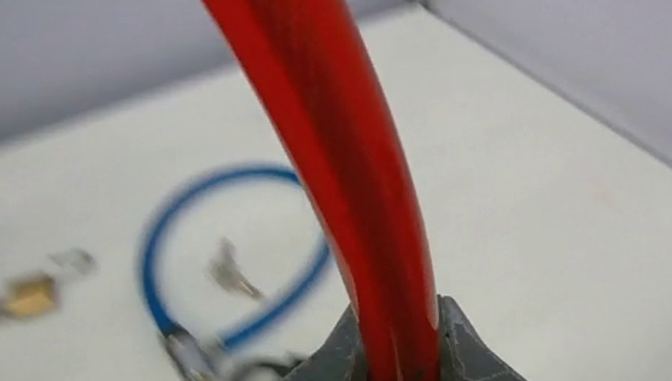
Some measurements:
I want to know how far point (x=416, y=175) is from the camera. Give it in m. Roughly 0.612 meters from the viewpoint.
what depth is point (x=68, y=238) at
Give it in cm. 59.5 centimeters from the camera.
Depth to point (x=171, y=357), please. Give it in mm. I'd estimate 471 millimeters.
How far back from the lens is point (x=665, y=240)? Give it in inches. It's 20.3 inches away.
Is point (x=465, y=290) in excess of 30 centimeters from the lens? yep
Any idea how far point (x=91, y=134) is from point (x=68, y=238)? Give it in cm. 15.7 centimeters
